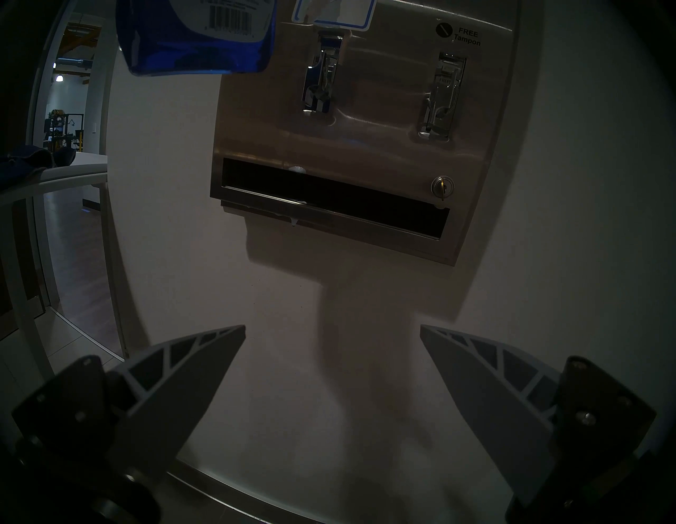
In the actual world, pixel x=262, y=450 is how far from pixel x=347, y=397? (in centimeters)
I get 30.7 cm.

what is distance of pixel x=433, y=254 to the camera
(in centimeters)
Around 28.0 cm.

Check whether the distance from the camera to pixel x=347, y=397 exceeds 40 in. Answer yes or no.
No

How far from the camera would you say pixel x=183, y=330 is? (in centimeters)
About 49.2 cm.

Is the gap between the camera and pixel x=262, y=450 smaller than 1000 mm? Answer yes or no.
Yes

